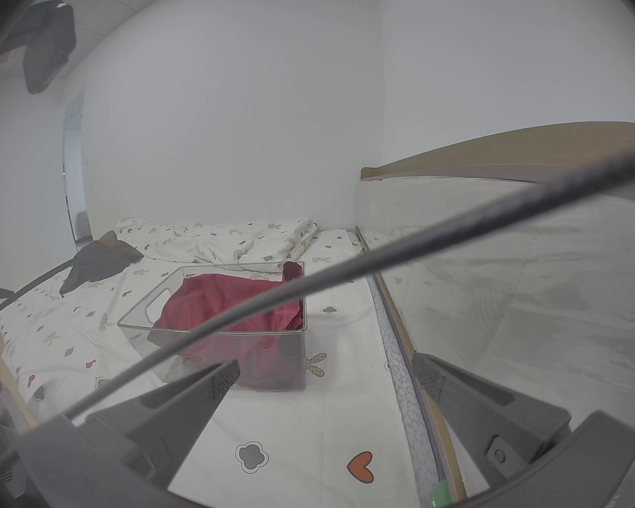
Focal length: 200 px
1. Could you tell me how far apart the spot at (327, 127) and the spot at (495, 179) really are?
1223 millimetres
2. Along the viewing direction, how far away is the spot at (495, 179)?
157 millimetres
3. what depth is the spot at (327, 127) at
1137 millimetres
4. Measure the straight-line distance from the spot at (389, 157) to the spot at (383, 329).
955 millimetres
